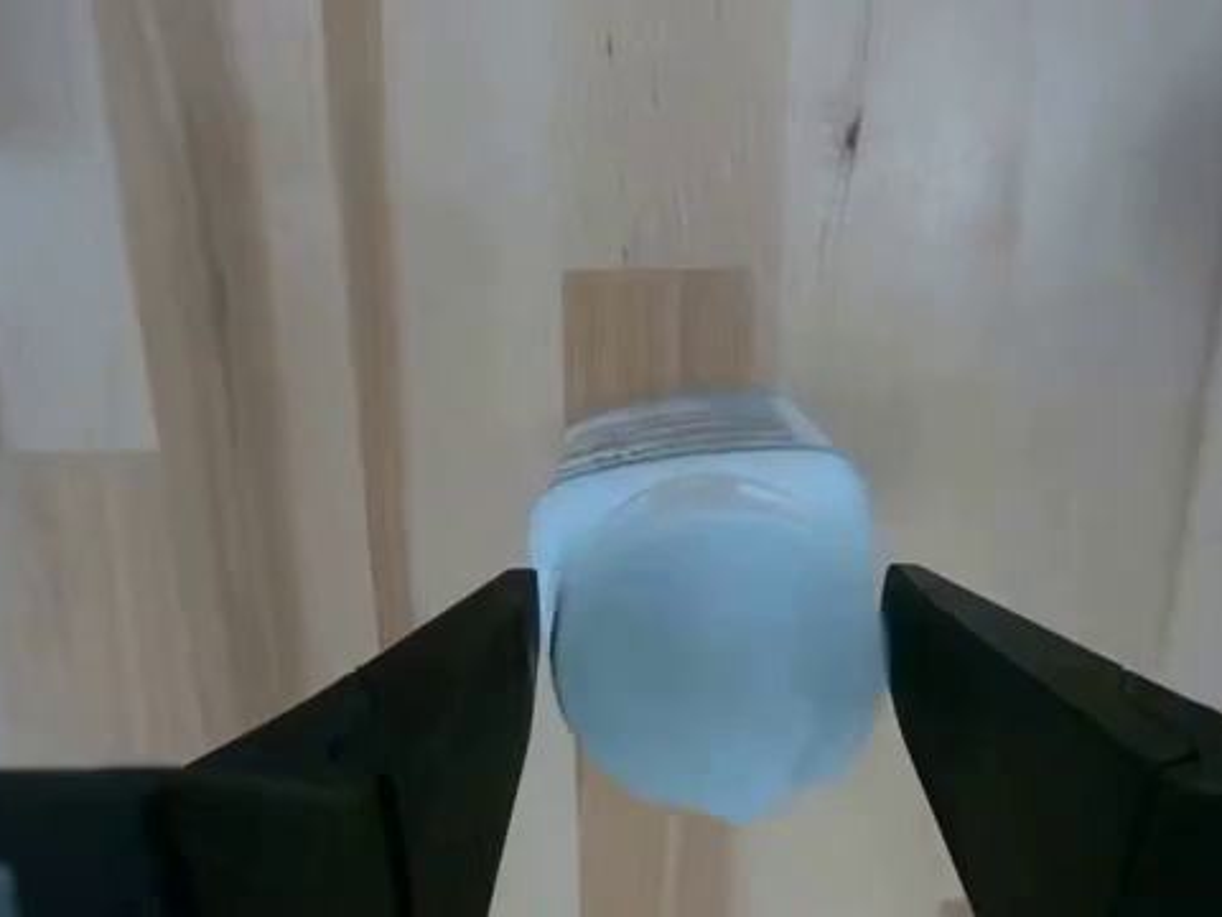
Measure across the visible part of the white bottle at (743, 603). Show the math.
True size: about 4.0 cm
Opposite edges: (544, 635), (871, 584)
Apparent size = sqrt((871 - 544)^2 + (635 - 584)^2) = 331 px
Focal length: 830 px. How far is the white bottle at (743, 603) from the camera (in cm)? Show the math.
Depth = focal length * true size / apparent size = 830 * 4.0 / 331 = 10.0 cm
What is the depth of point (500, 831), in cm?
8.8
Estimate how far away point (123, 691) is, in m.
0.190
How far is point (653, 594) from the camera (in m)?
0.099
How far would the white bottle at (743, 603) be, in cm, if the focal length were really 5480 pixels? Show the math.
Depth = focal length * true size / apparent size = 5480 * 4.0 / 331 = 66.2 cm
